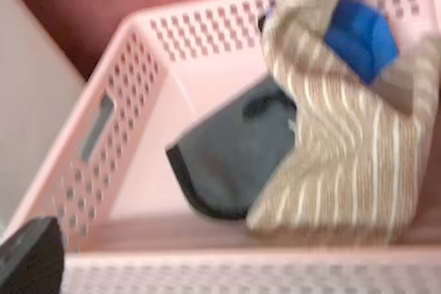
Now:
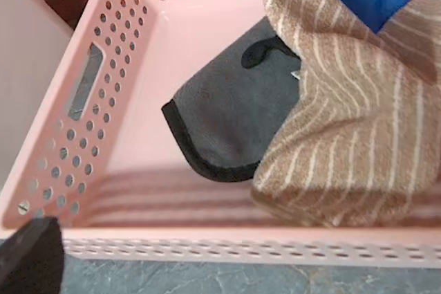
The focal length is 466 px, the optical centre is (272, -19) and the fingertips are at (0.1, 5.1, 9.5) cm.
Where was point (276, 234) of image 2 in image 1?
[263, 256]
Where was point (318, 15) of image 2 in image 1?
[312, 62]
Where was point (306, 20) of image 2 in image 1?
[299, 65]
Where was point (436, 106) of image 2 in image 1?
[411, 138]
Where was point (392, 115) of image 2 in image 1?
[372, 146]
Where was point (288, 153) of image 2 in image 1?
[279, 192]
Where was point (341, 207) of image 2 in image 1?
[327, 239]
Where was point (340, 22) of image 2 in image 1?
[332, 69]
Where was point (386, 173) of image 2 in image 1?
[369, 207]
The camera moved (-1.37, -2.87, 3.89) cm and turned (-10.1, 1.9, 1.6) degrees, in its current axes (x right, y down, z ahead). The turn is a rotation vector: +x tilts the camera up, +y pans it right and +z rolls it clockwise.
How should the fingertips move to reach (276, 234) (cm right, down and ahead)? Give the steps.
Same point in image 1: (263, 256)
Lens distortion: small
Without the rotation = (263, 256) rotated by (10.1, -1.9, -1.6) degrees = (255, 155)
Parallax in y = 155 - 234 = -79 px
Pixels from centre = 155 - (-19) = 174 px
Depth = (focal length * move down - pixels from centre * move ahead) / parallax = (466 * (-2.87) - 174 * 3.89) / (-79) = (-1337.42 - 676.86) / (-79) = -2014.28 / (-79) = 25.5 cm
Right of the camera ≈ 0.2 cm
Down from the camera ≈ 12.9 cm
Offset = (right, down, depth) - fingertips = (0.2, 12.9, 25.5) - (0.1, 5.1, 9.5) = (0.1, 7.8, 16.0) cm
Is that point where the fingertips would close? no
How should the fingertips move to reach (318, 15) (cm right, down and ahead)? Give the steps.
Same point in image 1: (312, 62)
Lens distortion: small, but non-square pixels can throw off triangulation
Depth by eye ≈ 32.6 cm
Right of the camera ≈ 3.2 cm
Down from the camera ≈ 2.2 cm
Offset = (right, down, depth) - fingertips = (3.2, 2.2, 32.6) - (0.1, 5.1, 9.5) = (3.1, -2.9, 23.1) cm
Is that point where the fingertips would close? no
